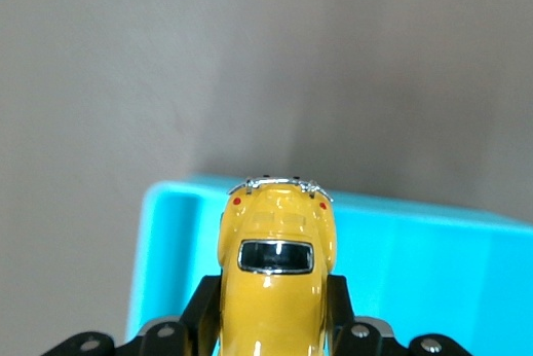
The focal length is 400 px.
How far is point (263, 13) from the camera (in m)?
0.338
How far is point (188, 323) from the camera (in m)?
0.123
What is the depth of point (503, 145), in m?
0.382
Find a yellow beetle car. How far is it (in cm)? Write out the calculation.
Location: (274, 292)
Edges: (221, 283), (327, 287)
Size in the image = √((327 - 221)² + (287 - 283)²) = 106 px
Real size ≈ 3.9 cm
Depth = focal length · real size / size in the image = 400 · 3.9 / 106 = 14.7 cm
